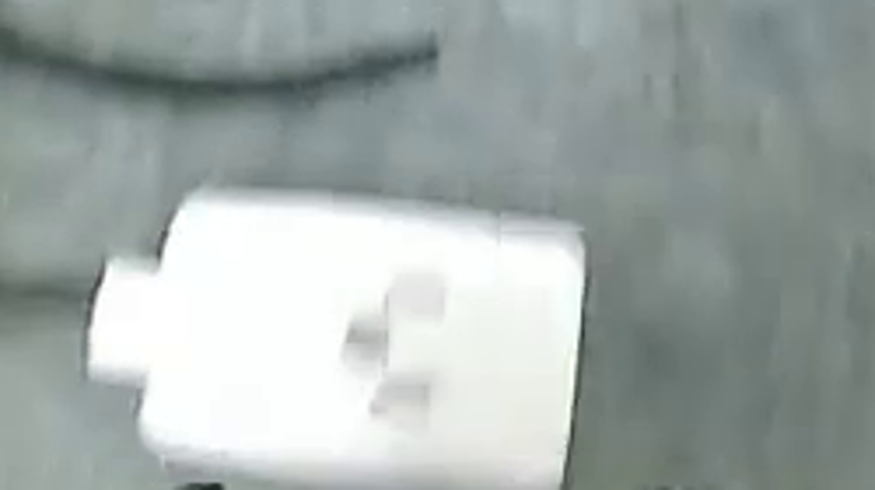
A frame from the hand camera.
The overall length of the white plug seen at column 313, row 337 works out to 5.8 cm.
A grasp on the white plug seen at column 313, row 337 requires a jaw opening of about 3.3 cm.
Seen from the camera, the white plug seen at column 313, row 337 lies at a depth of 18.6 cm.
